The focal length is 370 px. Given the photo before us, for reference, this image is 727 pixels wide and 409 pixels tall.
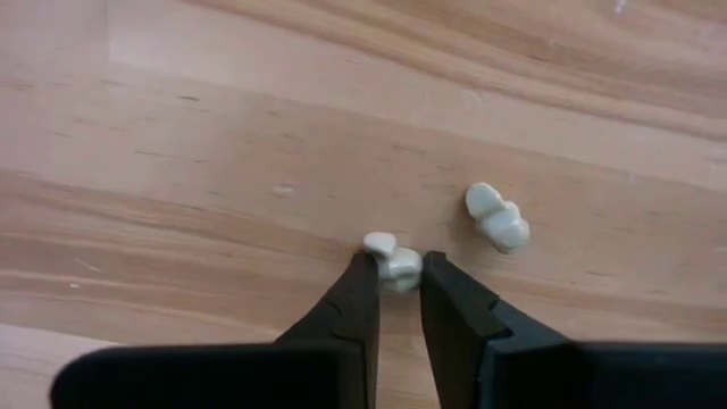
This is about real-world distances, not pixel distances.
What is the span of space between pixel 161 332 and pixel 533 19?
13.7 centimetres

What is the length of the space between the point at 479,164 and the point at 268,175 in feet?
0.184

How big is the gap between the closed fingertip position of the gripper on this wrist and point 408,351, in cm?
2.9

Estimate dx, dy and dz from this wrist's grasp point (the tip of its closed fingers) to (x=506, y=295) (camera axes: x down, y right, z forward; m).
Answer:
(0.009, 0.030, 0.000)

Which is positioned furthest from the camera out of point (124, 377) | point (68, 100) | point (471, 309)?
point (68, 100)

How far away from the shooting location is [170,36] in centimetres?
8.7

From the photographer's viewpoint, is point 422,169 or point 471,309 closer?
point 471,309

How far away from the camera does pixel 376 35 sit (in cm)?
8.7

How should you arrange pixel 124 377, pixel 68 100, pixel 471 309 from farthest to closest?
pixel 68 100
pixel 471 309
pixel 124 377

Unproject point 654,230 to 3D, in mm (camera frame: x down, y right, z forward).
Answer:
(7, 80, 102)

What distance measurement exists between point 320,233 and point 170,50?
59 mm

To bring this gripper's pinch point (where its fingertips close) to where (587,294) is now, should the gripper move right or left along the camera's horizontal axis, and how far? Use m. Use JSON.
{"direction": "right", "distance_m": 0.054}

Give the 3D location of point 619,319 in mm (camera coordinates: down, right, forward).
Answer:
(36, 76, 112)

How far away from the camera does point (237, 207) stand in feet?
0.332

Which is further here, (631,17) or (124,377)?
(631,17)

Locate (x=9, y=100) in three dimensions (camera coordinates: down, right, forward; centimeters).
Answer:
(-2.6, -9.2, 9.3)

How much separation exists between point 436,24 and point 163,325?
11.7 centimetres

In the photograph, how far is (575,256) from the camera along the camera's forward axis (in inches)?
4.13

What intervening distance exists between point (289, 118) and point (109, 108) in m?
0.046

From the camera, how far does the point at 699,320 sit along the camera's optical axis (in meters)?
0.111

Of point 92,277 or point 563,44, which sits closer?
point 563,44

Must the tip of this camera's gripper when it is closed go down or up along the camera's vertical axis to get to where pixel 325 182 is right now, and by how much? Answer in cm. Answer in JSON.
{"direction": "up", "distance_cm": 2.4}

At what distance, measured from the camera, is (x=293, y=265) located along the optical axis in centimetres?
10.7

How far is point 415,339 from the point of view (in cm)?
11.5

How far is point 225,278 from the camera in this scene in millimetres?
109

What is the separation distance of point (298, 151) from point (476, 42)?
51mm

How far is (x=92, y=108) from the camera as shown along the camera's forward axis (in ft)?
0.305
